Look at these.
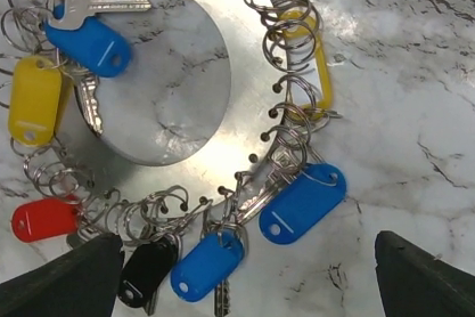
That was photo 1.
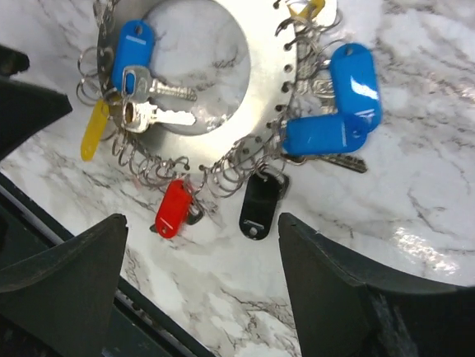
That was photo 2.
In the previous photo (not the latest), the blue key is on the left.
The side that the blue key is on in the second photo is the right.
